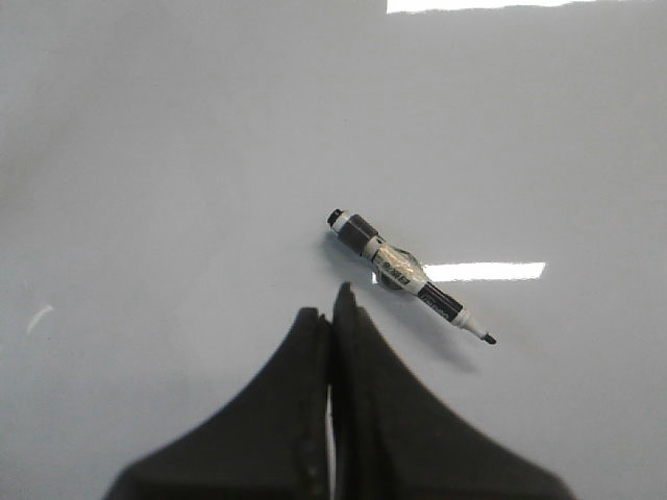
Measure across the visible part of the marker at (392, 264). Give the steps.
True size: about 13.7 cm
Endpoints: (329, 218), (496, 341)
Size in the image = sqrt((496 - 329)^2 + (341 - 218)^2) = 207 px
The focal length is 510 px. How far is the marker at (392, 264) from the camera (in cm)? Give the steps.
Depth = focal length * true size / size in the image = 510 * 13.7 / 207 = 33.8 cm
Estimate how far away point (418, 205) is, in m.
0.377
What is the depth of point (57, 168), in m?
0.386
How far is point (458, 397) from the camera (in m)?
0.351
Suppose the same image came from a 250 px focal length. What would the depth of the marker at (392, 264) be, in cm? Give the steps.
Depth = focal length * true size / size in the image = 250 * 13.7 / 207 = 16.5 cm
